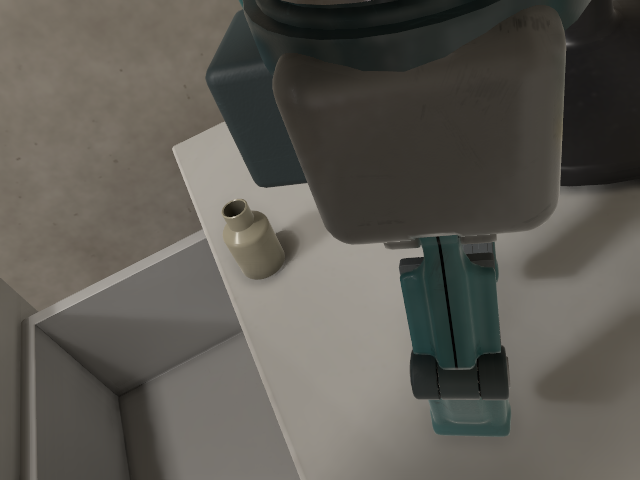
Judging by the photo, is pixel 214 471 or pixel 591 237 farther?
pixel 214 471

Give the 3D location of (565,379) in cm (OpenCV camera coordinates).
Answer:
(10.4, 5.9, 23.5)

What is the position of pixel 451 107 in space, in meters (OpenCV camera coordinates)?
(0.023, -0.023, 0.095)

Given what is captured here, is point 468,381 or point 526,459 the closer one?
point 468,381

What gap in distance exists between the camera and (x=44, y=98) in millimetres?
1239

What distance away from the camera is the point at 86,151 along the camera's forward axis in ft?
4.431

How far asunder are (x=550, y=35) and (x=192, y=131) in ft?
4.626

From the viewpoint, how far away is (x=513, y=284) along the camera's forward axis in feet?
0.896

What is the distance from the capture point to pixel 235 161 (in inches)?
16.14

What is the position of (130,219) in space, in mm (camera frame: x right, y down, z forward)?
(-520, -56, 1514)

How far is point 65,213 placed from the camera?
1429 millimetres

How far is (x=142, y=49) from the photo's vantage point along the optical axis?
1256 mm

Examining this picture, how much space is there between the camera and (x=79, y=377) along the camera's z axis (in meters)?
0.465

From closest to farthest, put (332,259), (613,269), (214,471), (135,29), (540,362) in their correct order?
(540,362) → (613,269) → (332,259) → (214,471) → (135,29)

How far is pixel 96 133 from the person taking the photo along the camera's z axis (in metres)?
1.333

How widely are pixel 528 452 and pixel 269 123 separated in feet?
0.566

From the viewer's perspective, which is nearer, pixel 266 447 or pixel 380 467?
pixel 380 467

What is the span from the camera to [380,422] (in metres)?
0.245

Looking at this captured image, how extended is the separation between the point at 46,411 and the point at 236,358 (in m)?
0.171

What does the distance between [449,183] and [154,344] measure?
442 mm

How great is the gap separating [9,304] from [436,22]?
0.450m

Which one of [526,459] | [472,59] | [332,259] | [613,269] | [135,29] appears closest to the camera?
[472,59]

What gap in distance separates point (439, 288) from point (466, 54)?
6.4 centimetres
